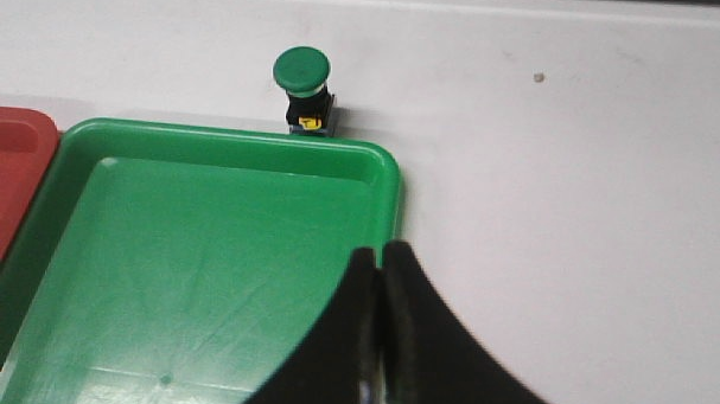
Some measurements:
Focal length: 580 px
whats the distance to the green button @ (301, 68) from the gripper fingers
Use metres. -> 0.285 m
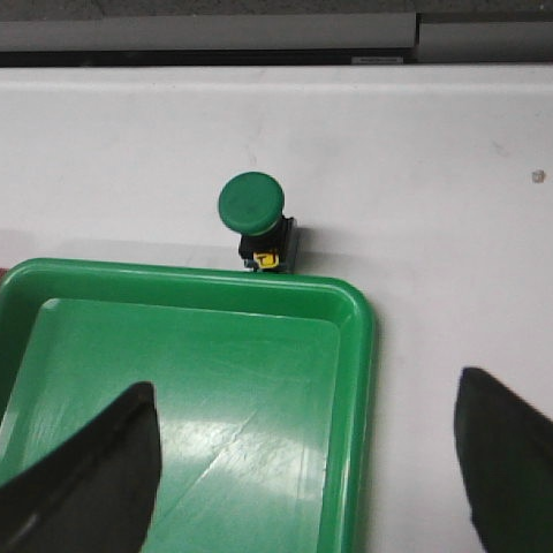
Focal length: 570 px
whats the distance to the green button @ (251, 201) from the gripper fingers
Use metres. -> 0.212 m
